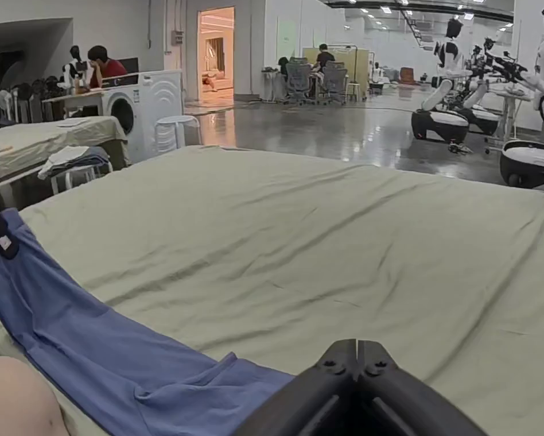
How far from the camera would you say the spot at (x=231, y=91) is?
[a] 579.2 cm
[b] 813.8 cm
b
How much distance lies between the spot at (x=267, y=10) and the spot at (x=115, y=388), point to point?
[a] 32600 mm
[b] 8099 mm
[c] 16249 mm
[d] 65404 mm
b
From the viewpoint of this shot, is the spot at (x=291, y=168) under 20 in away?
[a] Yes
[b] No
b
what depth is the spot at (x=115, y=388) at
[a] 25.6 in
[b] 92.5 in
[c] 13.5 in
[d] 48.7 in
c
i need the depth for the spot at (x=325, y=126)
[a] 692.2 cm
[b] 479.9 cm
b
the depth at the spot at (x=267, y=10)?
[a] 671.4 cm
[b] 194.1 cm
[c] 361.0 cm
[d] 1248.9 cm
a
